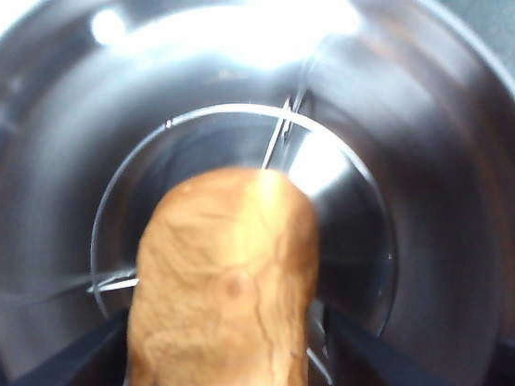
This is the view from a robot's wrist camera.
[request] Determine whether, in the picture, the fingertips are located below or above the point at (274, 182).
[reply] below
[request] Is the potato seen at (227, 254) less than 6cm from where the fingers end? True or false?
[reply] true
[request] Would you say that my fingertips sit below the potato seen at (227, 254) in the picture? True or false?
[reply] true
